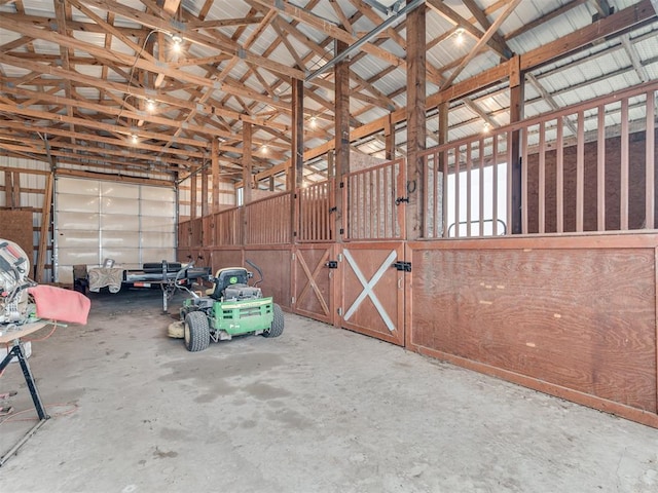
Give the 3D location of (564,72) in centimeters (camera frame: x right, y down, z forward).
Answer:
(436, -322, 596)

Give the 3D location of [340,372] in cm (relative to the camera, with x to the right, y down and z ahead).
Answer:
(12, 128, 328)

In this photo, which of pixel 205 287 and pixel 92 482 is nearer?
pixel 92 482

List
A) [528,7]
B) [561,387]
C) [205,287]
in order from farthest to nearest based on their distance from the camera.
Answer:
[205,287], [528,7], [561,387]

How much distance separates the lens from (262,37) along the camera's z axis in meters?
6.66

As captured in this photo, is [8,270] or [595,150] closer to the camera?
[8,270]

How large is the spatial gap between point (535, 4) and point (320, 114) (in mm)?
4842

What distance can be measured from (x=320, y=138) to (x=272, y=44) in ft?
12.1

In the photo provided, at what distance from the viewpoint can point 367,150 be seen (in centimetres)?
1089

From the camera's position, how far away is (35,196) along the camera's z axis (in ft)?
39.0

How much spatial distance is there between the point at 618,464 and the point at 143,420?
3020mm

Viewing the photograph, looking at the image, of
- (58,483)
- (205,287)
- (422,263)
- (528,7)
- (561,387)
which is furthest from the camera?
(205,287)

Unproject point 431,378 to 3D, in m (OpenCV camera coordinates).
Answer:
(0.99, 1.28, 3.11)

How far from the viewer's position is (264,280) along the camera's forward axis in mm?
7297

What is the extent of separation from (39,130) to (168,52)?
5.24m

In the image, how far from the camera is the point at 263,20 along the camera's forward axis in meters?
4.89

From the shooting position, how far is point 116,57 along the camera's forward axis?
553 centimetres

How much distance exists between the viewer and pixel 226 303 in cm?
405

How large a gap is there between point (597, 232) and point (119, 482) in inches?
140

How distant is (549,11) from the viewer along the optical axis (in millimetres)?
4867

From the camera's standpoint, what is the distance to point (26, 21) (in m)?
5.64

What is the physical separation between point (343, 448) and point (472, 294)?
81.9 inches

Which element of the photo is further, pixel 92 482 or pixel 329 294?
pixel 329 294
